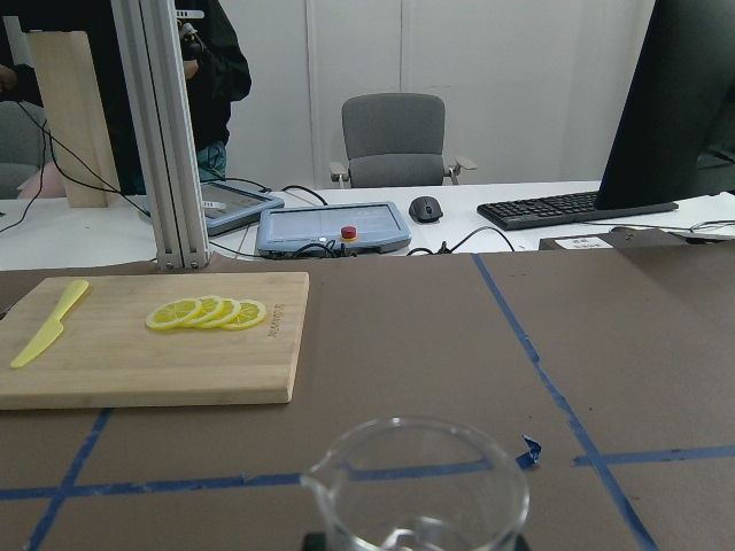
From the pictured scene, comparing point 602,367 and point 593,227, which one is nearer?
point 602,367

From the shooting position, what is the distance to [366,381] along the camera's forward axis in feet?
1.63

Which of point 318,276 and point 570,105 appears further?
point 570,105

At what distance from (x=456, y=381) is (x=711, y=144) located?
64.5 cm

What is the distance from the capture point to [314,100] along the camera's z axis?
247.0 cm

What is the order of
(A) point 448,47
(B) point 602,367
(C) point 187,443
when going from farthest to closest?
(A) point 448,47, (B) point 602,367, (C) point 187,443

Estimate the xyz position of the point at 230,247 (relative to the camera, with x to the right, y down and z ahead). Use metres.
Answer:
(-0.275, -0.052, 1.055)

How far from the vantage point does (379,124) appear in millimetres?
2212

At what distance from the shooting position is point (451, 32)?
2409 mm

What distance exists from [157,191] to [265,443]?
38.4cm

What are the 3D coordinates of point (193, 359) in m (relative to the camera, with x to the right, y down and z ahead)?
(-0.165, 0.081, 0.500)

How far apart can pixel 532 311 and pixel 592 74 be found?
2.34 m

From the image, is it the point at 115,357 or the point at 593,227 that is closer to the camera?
the point at 115,357

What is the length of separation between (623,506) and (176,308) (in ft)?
1.49

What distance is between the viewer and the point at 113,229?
1.16 metres

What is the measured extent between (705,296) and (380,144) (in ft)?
5.72

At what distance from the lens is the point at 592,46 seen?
8.160 ft

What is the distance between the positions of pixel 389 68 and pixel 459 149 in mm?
524

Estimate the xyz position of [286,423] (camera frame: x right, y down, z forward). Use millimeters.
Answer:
(-69, 126, 446)

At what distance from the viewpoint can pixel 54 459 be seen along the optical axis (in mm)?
410

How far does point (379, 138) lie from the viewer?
223.6 centimetres

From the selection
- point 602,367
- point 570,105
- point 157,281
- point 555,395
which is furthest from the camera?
point 570,105

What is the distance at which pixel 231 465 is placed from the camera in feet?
1.33
